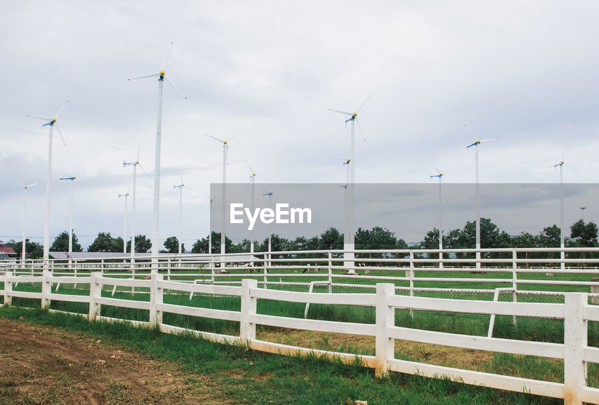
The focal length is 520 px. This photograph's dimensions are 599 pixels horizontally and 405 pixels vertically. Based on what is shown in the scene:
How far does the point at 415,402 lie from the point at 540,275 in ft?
93.4

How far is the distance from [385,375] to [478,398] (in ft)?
4.42

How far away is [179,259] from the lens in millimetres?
19033

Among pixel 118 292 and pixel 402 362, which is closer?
pixel 402 362

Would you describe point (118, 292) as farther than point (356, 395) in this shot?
Yes

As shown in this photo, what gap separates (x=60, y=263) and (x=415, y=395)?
21629 mm

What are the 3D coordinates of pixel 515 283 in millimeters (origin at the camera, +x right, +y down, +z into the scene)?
(4159, 1560, 9689)

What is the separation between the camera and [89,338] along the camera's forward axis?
10491mm

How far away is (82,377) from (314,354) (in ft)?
10.2

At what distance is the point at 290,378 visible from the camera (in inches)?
255

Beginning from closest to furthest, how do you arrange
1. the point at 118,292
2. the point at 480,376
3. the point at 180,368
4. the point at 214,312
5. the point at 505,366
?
the point at 480,376 < the point at 505,366 < the point at 180,368 < the point at 214,312 < the point at 118,292

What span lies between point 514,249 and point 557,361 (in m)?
3.98

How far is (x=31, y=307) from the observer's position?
50.3 feet

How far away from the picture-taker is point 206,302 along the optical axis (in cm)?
1381

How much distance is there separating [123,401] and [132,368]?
1827mm

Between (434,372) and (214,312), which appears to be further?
(214,312)

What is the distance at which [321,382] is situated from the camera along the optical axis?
6.20 m

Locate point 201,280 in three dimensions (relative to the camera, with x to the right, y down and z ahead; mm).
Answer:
(-3434, 2763, 18352)

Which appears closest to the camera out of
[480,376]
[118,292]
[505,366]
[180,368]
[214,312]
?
[480,376]

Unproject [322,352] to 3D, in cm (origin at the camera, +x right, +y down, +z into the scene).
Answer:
(33, 208, 711)

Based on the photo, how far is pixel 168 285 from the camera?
10502 mm

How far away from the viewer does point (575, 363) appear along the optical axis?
4664 millimetres

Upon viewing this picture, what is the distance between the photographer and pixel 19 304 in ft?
54.6
